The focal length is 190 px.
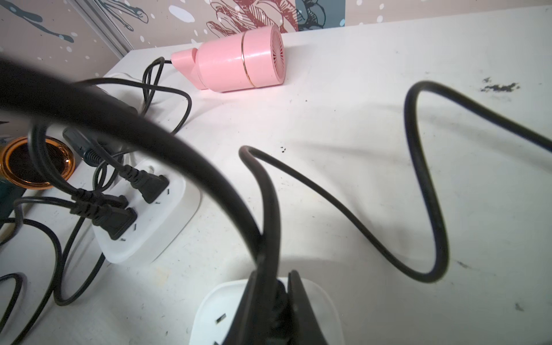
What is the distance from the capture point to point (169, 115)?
1.067ft

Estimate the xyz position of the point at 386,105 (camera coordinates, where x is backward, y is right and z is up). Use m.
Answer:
(-0.215, 0.124, 0.067)

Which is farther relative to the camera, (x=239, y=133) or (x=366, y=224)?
(x=239, y=133)

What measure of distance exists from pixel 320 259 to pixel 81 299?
0.794 feet

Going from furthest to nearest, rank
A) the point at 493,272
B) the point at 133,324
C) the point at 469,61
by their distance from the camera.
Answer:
the point at 469,61, the point at 133,324, the point at 493,272

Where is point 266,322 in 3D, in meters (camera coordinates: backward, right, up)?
(-0.063, -0.002, -0.046)

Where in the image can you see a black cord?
[119,119]

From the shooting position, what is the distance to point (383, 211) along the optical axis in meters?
0.161

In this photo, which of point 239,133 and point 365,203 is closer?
point 365,203

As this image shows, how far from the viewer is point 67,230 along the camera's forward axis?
0.830ft

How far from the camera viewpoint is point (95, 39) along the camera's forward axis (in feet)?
1.764

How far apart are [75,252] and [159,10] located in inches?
19.89

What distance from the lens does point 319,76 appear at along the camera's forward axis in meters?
0.271

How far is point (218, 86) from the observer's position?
0.287 m

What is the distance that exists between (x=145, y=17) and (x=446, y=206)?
689mm

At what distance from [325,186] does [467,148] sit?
0.407 ft

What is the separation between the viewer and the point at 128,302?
0.181 meters

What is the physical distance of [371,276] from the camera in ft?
0.465
